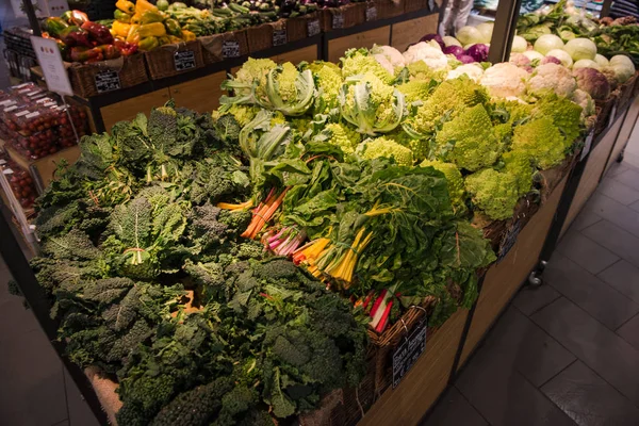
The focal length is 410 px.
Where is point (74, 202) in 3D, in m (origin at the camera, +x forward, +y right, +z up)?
(1.77, -1.06, 0.04)

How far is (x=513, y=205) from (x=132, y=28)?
3594 mm

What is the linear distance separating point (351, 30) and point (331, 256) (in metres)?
4.30

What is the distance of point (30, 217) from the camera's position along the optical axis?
3.16 metres

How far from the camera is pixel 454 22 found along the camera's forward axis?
644 cm

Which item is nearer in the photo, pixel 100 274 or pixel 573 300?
pixel 100 274

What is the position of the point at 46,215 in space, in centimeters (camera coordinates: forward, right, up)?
(181, -121, -1)

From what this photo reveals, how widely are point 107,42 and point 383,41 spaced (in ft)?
11.7

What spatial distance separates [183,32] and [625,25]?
468 centimetres

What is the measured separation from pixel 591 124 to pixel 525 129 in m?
0.78

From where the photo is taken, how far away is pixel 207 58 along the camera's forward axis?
398 centimetres

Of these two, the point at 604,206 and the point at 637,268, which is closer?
the point at 637,268

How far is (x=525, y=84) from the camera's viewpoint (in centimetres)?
299

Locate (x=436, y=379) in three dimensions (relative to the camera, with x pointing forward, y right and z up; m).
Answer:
(2.43, 0.69, -0.99)

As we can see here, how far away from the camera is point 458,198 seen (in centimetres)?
202

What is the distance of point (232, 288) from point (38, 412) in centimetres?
208

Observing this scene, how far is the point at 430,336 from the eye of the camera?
187 cm

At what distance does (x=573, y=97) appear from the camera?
297cm

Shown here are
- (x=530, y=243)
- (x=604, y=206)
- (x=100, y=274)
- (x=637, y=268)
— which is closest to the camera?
(x=100, y=274)

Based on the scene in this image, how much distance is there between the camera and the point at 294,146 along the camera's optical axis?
2.06 metres

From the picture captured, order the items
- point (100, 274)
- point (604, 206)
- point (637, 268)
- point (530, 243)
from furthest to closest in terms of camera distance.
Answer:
point (604, 206) → point (637, 268) → point (530, 243) → point (100, 274)

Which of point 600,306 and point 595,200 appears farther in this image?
point 595,200

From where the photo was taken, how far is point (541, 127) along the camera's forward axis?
2.36 metres
